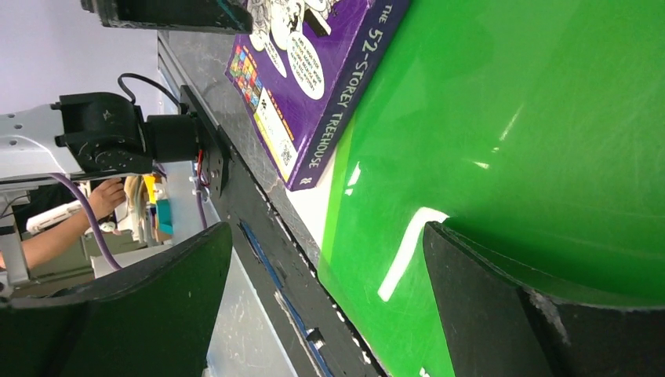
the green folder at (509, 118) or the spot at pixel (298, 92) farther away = The spot at pixel (298, 92).
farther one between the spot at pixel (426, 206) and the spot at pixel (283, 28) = The spot at pixel (283, 28).
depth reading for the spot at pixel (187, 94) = 48.6 centimetres.
